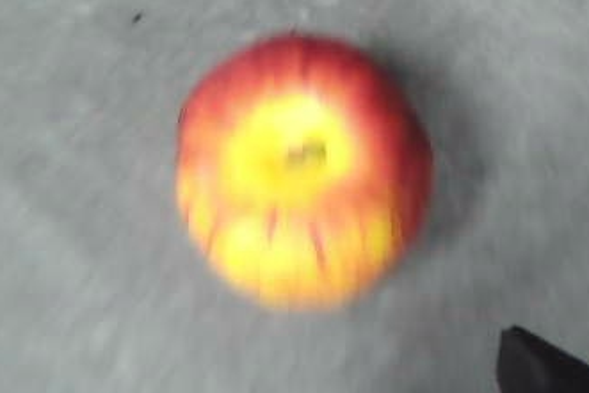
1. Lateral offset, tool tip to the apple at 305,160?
My estimate is 2.6 centimetres right.
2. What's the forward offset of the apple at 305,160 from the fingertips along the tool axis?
Roughly 8.9 centimetres.
